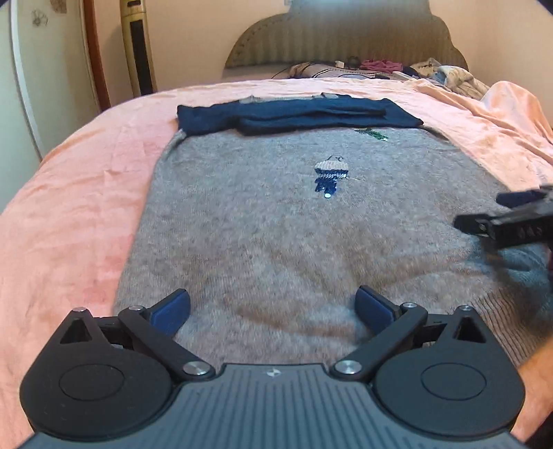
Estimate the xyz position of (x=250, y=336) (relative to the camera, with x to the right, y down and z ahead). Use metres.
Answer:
(-0.012, 0.055, 0.126)

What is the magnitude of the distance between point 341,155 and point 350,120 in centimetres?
13.3

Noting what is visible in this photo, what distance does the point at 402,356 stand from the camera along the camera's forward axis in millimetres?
60

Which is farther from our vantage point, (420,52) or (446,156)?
(420,52)

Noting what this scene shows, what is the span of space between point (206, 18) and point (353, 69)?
870 mm

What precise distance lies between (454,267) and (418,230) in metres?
0.045

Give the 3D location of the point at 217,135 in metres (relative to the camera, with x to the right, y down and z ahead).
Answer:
(-0.076, -0.128, 0.331)

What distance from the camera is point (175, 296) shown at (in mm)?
124

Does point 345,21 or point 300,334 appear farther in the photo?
point 345,21

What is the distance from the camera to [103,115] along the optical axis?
564mm

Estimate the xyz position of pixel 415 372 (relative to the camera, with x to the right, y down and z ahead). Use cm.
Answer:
(3.8, 3.8, 5.3)

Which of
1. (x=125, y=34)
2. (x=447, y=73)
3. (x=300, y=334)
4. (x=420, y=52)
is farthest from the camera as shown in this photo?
(x=420, y=52)

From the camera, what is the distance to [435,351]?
59 millimetres

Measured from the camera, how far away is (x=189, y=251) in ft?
0.571

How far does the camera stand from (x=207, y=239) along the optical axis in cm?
18.4

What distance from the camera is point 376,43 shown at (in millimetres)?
1281

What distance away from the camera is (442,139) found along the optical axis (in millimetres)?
337

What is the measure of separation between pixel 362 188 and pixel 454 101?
0.658 m

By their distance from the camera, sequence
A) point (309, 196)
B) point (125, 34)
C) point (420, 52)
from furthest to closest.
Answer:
point (420, 52) → point (125, 34) → point (309, 196)

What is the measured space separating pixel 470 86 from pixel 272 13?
3.912ft

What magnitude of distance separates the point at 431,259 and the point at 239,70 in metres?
1.489

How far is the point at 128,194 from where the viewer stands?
0.236 meters

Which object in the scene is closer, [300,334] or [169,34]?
[300,334]
